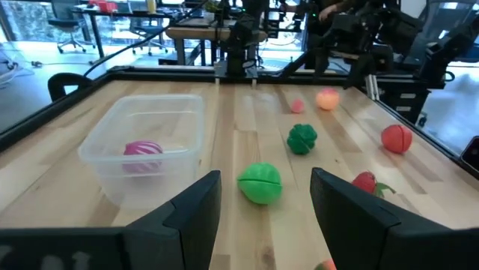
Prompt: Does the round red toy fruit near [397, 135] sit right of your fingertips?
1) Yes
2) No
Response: 1

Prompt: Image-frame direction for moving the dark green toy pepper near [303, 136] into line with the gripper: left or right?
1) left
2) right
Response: 1

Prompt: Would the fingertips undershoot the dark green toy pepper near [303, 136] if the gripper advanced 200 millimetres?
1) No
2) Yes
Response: 2

